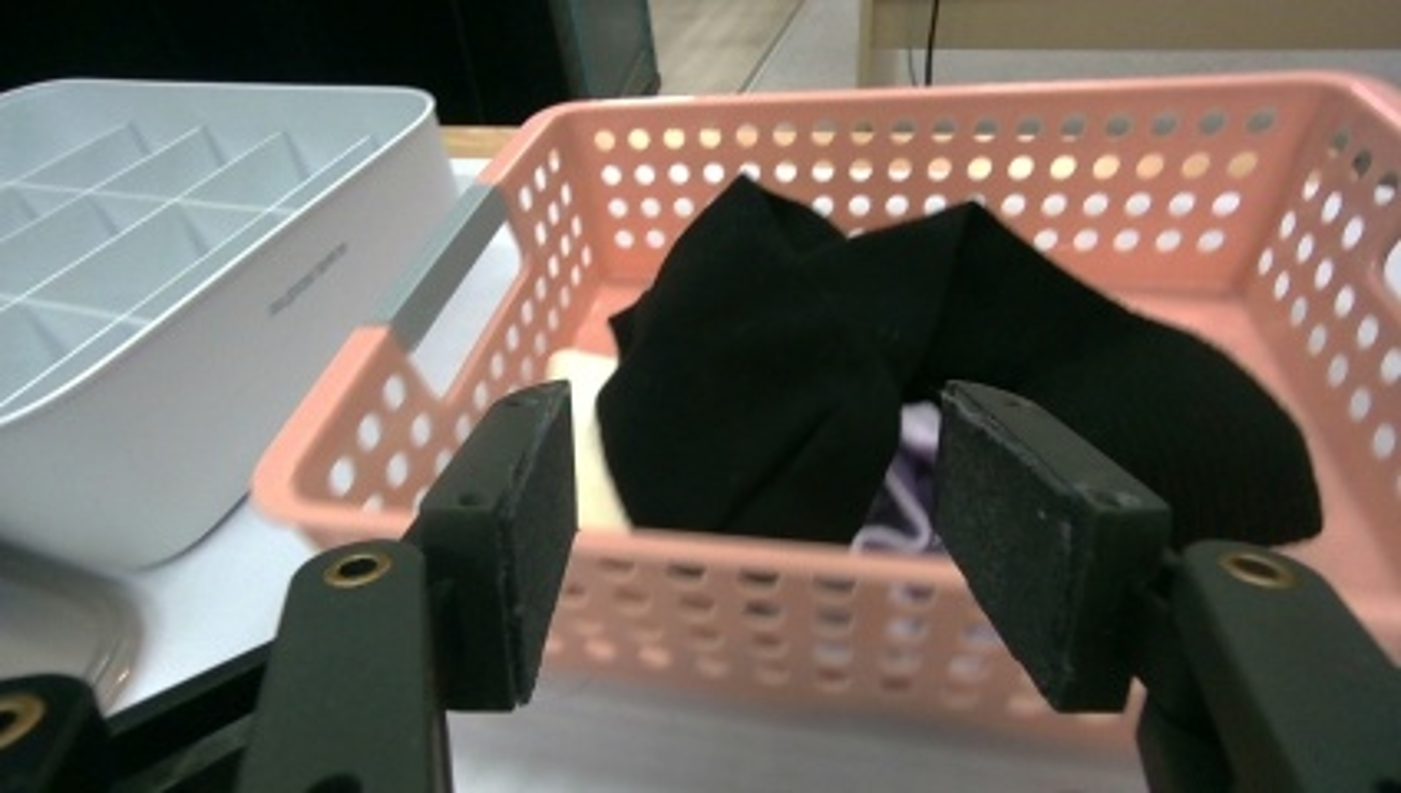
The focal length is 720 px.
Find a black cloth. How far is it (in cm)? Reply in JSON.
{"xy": [801, 328], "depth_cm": 20.3}
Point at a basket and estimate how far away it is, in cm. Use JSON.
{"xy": [1197, 189], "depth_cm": 26.6}
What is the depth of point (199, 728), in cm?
6.1
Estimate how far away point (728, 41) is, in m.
2.44
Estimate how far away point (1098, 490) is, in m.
0.07
